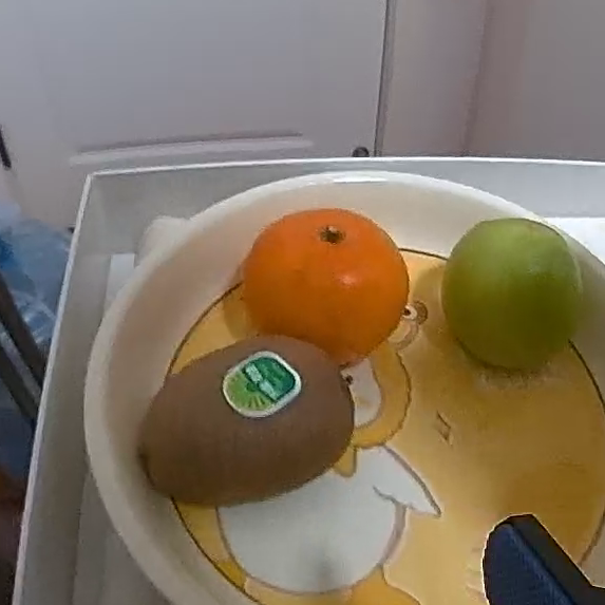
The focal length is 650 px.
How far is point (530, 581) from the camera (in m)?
0.088
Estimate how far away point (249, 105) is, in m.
1.182
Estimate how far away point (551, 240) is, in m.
0.204
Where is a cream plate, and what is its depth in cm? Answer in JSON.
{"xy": [344, 582], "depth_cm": 17.8}
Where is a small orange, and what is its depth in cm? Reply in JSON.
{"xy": [326, 277], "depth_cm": 20.2}
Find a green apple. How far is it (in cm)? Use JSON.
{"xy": [514, 277], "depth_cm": 19.8}
